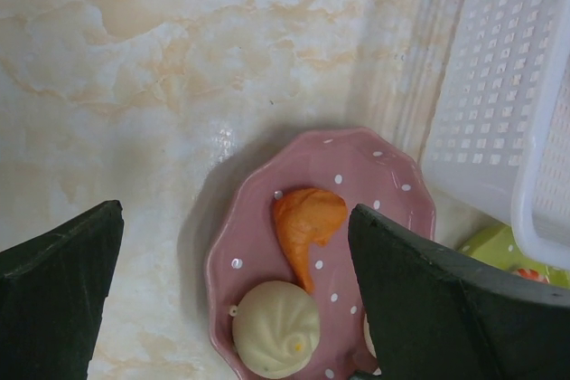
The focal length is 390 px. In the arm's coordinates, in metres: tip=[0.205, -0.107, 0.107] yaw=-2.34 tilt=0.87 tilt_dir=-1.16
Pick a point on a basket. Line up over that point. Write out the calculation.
Basket: at (516, 158)
Spot straight below the gripper: (164, 182)
Error right in the image ≈ 0.180 m
Error up in the image ≈ 0.017 m
Image right, in the arm's axes = (cos(yaw), sin(yaw)) = (cos(-2.34), sin(-2.34)) = (-0.696, -0.718)
Image up, in the arm's axes = (-sin(yaw), cos(yaw)) = (0.718, -0.696)
Move = error right * image right + error up * image up = 0.180 * (-0.696, -0.718) + 0.017 * (0.718, -0.696) = (-0.113, -0.141) m
New position = tip + move = (0.205, -0.107) + (-0.113, -0.141) = (0.092, -0.248) m
Length of the move = sqrt((-0.113)^2 + (-0.141)^2) = 0.181 m
Lined up before the move (within 0.02 m)? 0.181 >= 0.02, so no
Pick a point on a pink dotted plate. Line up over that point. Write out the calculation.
Pink dotted plate: at (345, 162)
Spot straight below the gripper: (164, 182)
Error right in the image ≈ 0.133 m
Error up in the image ≈ 0.009 m
Image right, in the arm's axes = (cos(yaw), sin(yaw)) = (cos(-2.34), sin(-2.34)) = (-0.696, -0.718)
Image up, in the arm's axes = (-sin(yaw), cos(yaw)) = (0.718, -0.696)
Move = error right * image right + error up * image up = 0.133 * (-0.696, -0.718) + 0.009 * (0.718, -0.696) = (-0.086, -0.102) m
New position = tip + move = (0.205, -0.107) + (-0.086, -0.102) = (0.119, -0.209) m
Length of the move = sqrt((-0.086)^2 + (-0.102)^2) = 0.133 m
Lined up before the move (within 0.02 m)? 0.133 >= 0.02, so no
